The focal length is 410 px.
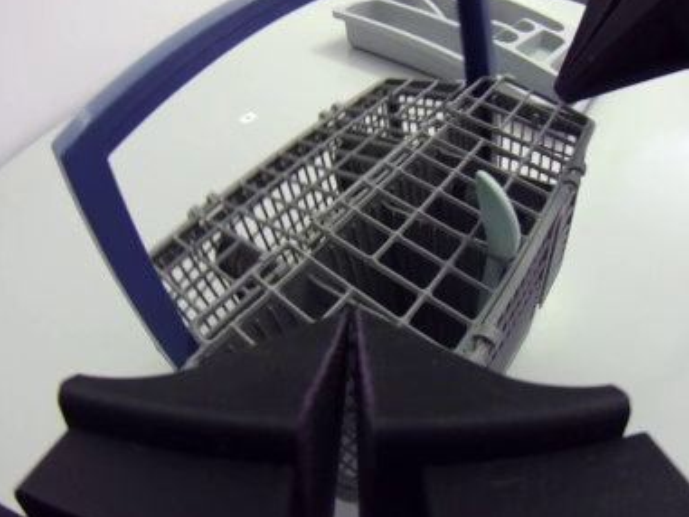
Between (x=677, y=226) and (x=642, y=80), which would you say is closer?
(x=642, y=80)

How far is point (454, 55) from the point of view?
0.419 m

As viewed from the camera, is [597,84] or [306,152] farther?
[306,152]

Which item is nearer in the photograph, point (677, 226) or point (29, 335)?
point (29, 335)

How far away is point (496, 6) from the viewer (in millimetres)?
569

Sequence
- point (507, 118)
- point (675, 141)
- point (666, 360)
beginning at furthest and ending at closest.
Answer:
point (675, 141), point (666, 360), point (507, 118)

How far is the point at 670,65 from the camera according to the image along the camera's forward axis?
0.123m

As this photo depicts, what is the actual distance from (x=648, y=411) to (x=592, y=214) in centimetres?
19.0

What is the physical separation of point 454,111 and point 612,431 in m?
0.189

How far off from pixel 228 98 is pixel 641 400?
534mm

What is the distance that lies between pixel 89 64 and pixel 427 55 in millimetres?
493

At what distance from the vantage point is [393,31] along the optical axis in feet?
1.483

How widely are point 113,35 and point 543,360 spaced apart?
673 mm

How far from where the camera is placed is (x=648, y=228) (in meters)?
0.317

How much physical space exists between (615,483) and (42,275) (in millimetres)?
434

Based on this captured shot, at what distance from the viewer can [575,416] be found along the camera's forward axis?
0.039 meters

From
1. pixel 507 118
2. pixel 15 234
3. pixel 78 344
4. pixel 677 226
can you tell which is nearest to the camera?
pixel 507 118

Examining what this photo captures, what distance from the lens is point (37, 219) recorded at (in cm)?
36.7

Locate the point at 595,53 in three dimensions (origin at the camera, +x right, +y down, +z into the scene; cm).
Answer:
(10.5, -8.3, 13.1)

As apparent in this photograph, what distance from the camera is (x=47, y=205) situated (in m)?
0.380

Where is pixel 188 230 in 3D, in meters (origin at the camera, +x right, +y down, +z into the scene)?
(-0.071, -0.012, 0.178)

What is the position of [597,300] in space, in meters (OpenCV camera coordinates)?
(0.199, 0.039, 0.280)

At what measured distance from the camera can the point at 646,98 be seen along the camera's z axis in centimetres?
45.5
